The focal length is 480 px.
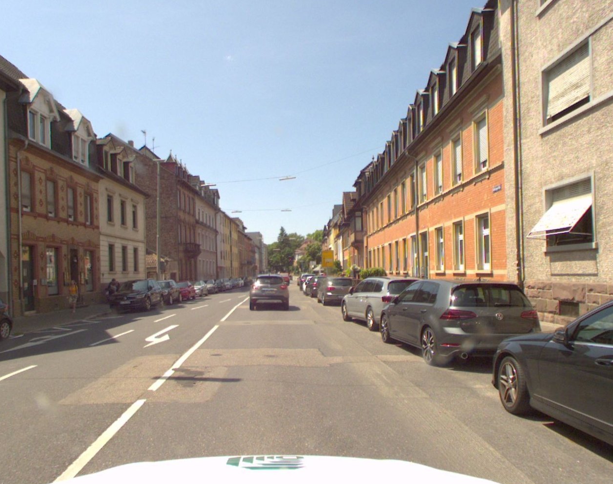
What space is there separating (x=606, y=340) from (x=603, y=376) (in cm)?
33

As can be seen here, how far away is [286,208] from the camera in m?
60.5

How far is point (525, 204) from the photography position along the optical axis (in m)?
14.0

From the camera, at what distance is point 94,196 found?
27959 millimetres

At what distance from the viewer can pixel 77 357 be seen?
349 inches

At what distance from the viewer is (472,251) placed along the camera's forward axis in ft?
58.4

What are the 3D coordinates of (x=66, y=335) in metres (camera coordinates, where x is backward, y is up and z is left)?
(-13.19, -2.71, 7.14)

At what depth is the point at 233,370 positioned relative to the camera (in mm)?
7276

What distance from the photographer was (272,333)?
11983 mm

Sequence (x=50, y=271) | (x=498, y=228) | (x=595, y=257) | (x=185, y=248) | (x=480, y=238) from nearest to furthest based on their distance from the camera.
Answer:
(x=595, y=257), (x=498, y=228), (x=480, y=238), (x=50, y=271), (x=185, y=248)

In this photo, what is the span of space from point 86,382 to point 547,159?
11.9m

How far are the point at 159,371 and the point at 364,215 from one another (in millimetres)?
41324

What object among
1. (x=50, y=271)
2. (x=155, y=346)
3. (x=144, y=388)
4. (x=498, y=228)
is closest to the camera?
(x=144, y=388)

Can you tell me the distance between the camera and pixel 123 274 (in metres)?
32.1

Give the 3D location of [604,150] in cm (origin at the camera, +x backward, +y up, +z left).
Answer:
(-1072, 182, -607)

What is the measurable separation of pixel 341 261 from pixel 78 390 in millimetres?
74293

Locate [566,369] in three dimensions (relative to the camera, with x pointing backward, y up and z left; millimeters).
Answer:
(-4388, -1126, -2257)

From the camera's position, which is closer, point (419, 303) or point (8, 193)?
point (419, 303)

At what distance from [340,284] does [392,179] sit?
11.7 meters

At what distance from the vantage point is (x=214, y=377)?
6754mm

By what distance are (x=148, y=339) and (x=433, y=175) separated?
15546mm

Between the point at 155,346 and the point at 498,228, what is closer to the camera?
the point at 155,346

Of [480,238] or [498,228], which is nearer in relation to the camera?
[498,228]
